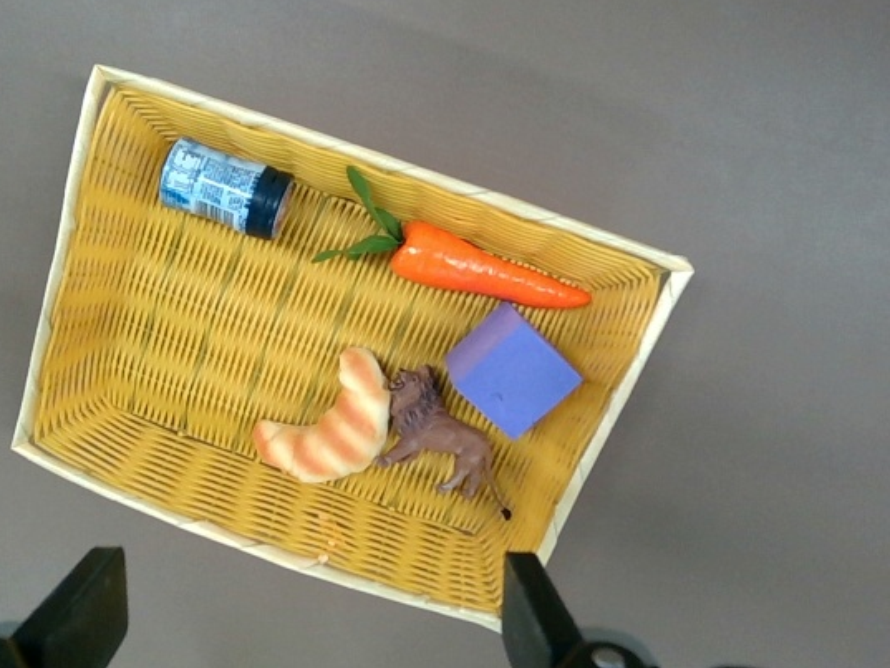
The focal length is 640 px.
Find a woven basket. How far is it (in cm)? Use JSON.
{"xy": [78, 279], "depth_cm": 44.4}
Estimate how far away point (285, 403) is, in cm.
49.9
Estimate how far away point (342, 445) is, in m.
0.467
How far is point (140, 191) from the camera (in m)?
0.455
